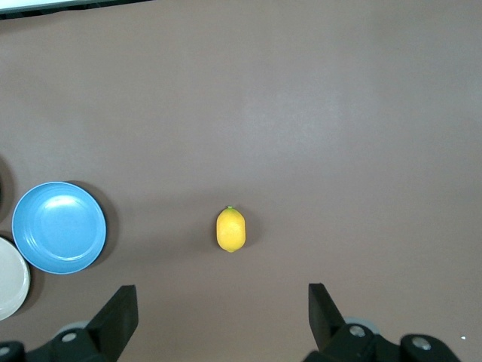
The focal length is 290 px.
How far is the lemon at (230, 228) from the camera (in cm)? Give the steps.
Real span ≈ 9.3 cm
Edges: (230, 206), (230, 252)
Span in pixels = 252 - 206 = 46 px
Depth = focal length × real span / span in pixels = 290 × 9.3 / 46 = 58.6 cm
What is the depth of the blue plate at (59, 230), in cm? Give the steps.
Real span ≈ 19.3 cm
Edges: (12, 228), (105, 228)
Span in pixels = 105 - 12 = 93 px
Depth = focal length × real span / span in pixels = 290 × 19.3 / 93 = 60.2 cm
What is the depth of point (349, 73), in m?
0.60
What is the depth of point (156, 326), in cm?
65.3
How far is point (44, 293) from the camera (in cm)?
64.8
